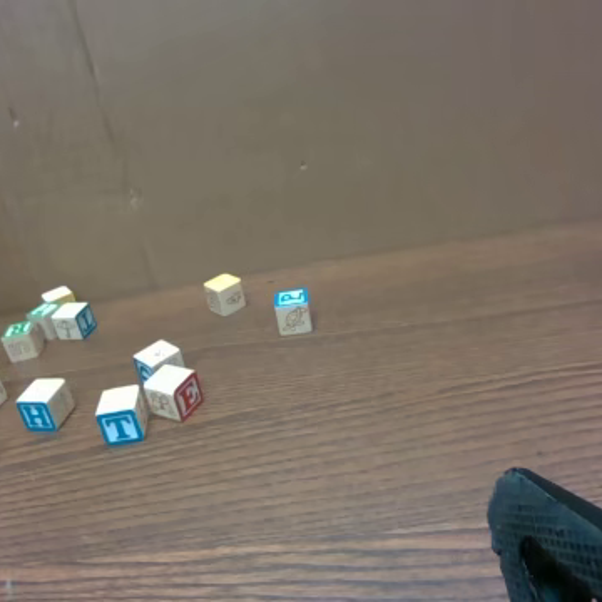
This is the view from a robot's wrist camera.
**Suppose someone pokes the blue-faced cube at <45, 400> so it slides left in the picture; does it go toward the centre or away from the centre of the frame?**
away from the centre

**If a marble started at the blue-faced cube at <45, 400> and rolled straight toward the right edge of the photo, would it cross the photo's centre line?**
yes

